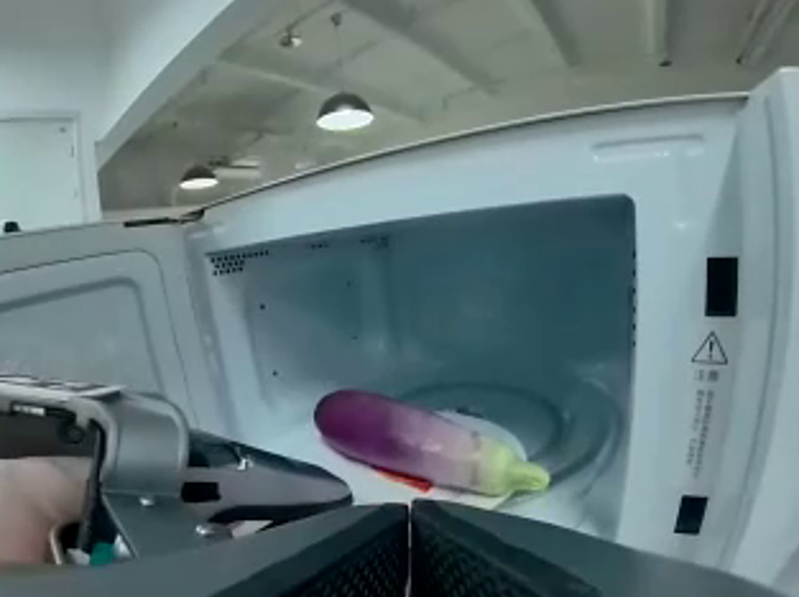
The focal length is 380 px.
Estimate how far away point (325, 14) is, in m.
2.92
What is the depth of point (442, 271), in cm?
46.0
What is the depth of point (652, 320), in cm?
13.5
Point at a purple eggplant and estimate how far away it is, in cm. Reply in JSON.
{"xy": [412, 434], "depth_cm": 23.0}
